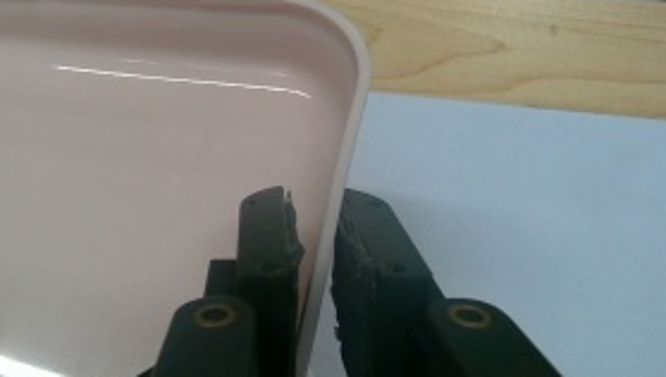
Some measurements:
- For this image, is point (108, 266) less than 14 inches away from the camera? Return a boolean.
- true
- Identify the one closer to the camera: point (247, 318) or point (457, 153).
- point (247, 318)
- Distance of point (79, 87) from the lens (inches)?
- 7.0 inches
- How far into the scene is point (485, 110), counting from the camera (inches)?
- 8.4 inches
